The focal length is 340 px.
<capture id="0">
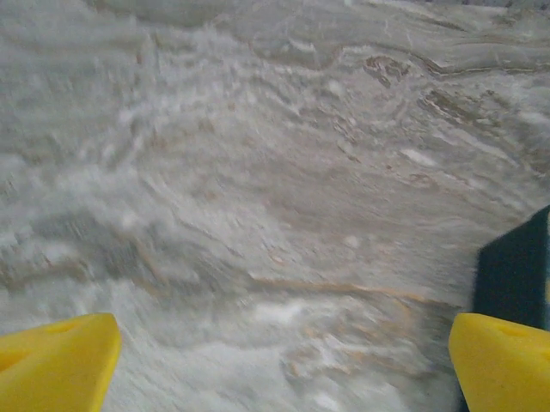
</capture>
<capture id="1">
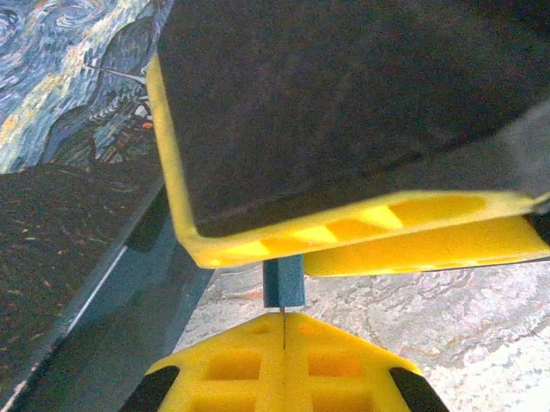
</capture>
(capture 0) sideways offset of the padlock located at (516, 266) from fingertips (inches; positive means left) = -6.1
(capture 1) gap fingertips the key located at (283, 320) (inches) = 0.4
